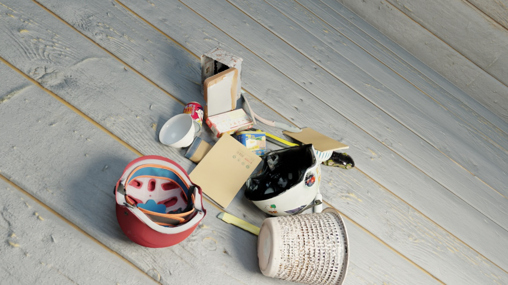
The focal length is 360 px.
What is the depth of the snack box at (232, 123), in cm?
124.3
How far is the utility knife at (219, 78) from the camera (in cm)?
143.7
